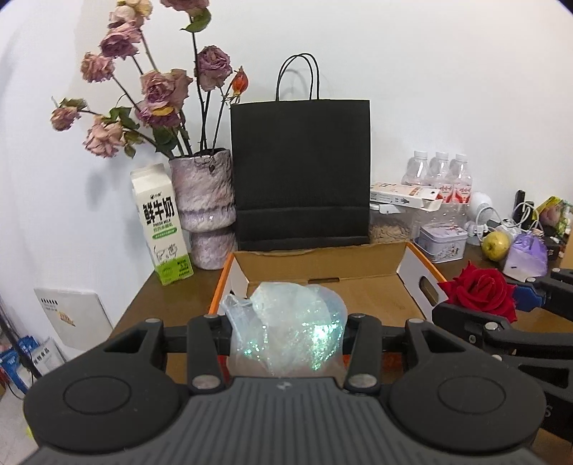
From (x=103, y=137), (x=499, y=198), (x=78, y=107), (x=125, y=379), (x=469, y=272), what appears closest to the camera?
(x=125, y=379)

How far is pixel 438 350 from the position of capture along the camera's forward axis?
0.08 metres

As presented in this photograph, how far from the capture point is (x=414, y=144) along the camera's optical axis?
559 mm

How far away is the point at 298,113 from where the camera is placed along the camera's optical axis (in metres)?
0.44

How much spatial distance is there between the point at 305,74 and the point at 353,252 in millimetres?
390

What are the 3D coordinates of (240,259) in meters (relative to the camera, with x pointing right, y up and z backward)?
(-0.080, -0.038, -0.476)

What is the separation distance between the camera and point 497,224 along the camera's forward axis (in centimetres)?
56.3

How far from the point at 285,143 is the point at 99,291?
78.0 centimetres

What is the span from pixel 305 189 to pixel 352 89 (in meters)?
0.26

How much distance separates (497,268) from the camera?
1.538 feet

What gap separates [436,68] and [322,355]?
2.260 feet

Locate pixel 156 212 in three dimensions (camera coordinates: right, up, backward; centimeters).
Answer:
(-24.2, 4.8, -46.1)

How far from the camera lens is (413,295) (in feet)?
1.39

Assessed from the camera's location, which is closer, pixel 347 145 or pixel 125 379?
pixel 125 379

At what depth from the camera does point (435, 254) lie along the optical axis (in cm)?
51.2

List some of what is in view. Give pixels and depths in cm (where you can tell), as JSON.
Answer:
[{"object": "purple packet", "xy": [526, 256]}, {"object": "milk carton", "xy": [162, 225], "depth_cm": 47.5}, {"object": "small tin", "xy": [442, 241], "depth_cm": 50.2}, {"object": "open cardboard box", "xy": [322, 268], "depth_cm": 48.8}, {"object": "brown table", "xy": [172, 304], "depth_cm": 45.4}, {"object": "yellow-green fruit", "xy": [495, 245], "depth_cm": 47.3}]

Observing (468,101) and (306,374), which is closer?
(306,374)

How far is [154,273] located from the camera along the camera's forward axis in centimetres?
55.8
